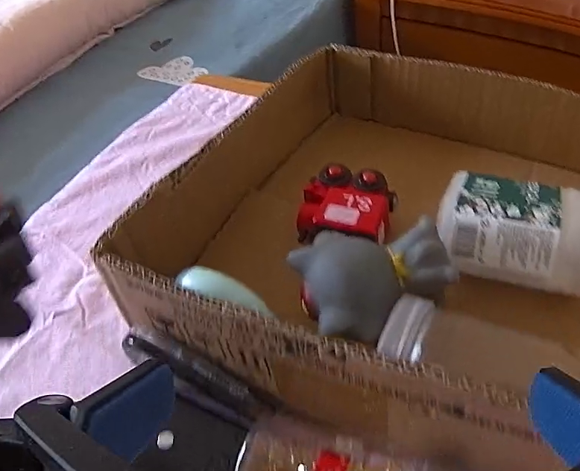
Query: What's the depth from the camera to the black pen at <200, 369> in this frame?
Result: 25.8 centimetres
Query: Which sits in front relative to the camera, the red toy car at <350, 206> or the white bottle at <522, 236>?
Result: The white bottle
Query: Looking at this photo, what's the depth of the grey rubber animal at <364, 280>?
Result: 25.6 centimetres
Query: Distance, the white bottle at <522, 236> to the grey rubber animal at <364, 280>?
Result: 8.1 centimetres
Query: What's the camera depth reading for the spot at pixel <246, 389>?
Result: 26.0 centimetres
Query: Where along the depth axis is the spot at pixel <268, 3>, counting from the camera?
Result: 87.5 centimetres
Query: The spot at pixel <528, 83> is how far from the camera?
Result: 34.1 centimetres
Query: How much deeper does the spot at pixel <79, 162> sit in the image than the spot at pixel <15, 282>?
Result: 43.3 centimetres
